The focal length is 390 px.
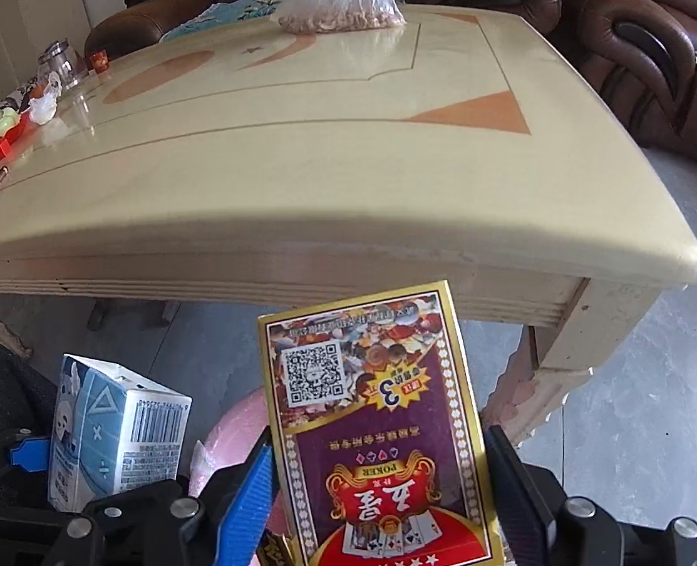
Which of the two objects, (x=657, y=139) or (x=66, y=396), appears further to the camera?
(x=657, y=139)

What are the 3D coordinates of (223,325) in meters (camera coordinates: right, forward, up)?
(-0.259, 0.763, -0.083)

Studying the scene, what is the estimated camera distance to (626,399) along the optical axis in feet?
1.815

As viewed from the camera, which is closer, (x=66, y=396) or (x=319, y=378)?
(x=319, y=378)

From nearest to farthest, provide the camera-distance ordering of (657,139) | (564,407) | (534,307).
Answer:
1. (534,307)
2. (564,407)
3. (657,139)

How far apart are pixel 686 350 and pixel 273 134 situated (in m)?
0.883

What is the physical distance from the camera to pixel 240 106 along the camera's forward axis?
1.137 feet

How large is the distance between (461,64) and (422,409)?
0.419m

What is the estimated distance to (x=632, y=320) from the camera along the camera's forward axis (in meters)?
0.245

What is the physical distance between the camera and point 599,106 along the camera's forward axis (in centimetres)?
31.5

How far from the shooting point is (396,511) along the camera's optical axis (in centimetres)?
8.9

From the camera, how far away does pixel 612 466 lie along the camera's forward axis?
1.579ft

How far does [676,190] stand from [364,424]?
145.5 cm

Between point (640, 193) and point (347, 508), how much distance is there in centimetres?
27.9

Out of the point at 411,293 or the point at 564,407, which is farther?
the point at 564,407

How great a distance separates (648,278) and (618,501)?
0.501 meters

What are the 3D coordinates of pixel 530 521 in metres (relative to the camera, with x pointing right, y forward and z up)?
(0.038, 0.063, -0.050)

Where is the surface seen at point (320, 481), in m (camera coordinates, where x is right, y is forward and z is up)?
(-0.008, 0.094, -0.053)

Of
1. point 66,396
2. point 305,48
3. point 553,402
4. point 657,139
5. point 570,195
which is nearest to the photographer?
point 66,396

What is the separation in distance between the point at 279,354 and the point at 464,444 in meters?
0.058

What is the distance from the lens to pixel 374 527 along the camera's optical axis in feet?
0.287

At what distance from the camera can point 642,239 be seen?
0.187 meters

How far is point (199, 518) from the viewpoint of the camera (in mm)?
66
